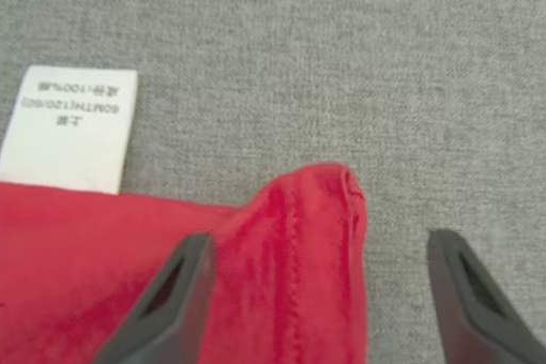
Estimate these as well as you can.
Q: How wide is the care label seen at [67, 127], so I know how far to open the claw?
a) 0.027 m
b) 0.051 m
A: a)
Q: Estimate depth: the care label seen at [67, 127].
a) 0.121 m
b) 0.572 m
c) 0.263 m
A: a)
